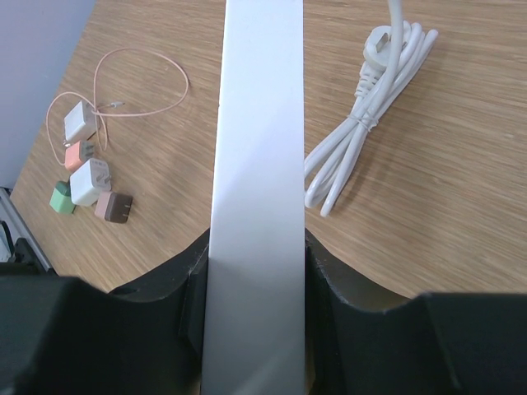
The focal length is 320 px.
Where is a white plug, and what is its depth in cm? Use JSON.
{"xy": [90, 180], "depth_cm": 47.4}
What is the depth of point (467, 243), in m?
0.23
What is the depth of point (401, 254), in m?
0.26
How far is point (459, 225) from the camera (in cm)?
24.0
